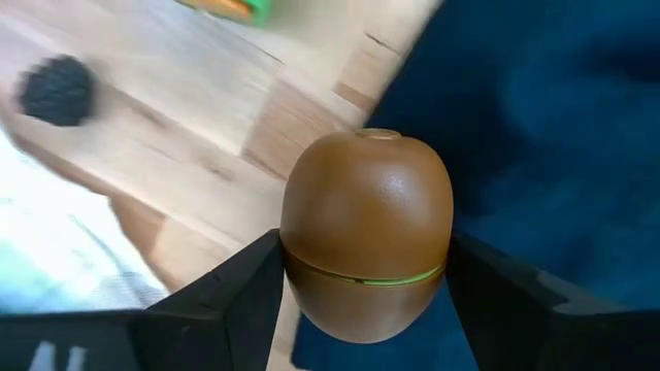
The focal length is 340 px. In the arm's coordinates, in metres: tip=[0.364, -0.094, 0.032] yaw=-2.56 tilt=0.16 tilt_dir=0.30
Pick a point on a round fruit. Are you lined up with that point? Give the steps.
Round fruit: pixel (367, 248)
Spot straight below the gripper: (368, 243)
Error right in the image ≈ 0.001 m
Error up in the image ≈ 0.010 m
Image right, in the arm's axes = (cos(yaw), sin(yaw)) = (cos(-2.56), sin(-2.56)) = (-0.836, -0.549)
Image up, in the arm's axes = (-sin(yaw), cos(yaw)) = (0.549, -0.836)
Move = error right * image right + error up * image up = 0.001 * (-0.836, -0.549) + 0.010 * (0.549, -0.836) = (0.005, -0.009) m
Target = tip + move = (0.364, -0.094) + (0.005, -0.009) = (0.369, -0.103) m
Length of the move = sqrt(0.005^2 + (-0.009)^2) = 0.010 m
Lined up (within 0.02 m)? 0.010 < 0.02, so yes
